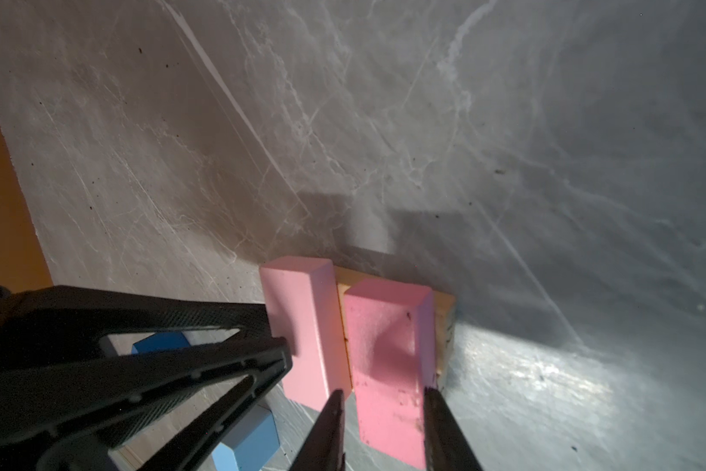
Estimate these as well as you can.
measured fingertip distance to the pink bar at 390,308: 3.0 centimetres.
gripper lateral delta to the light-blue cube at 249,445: Left by 8.6 centimetres.
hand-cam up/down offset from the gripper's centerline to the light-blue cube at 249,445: Down by 10.7 centimetres.
